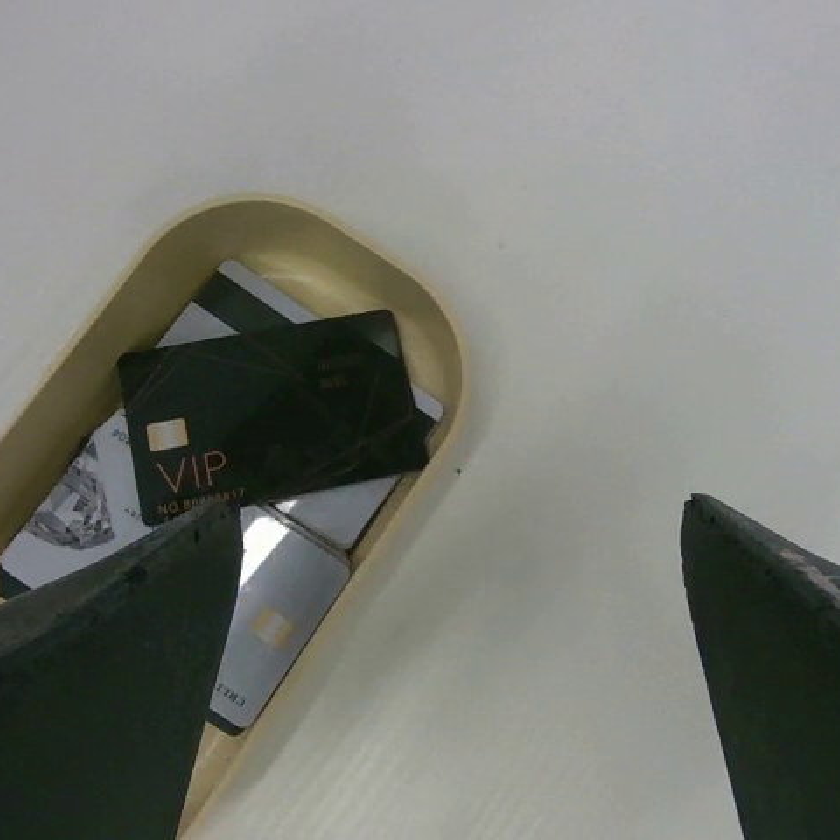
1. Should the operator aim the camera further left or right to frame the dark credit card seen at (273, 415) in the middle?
left
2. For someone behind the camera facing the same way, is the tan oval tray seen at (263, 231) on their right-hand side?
no
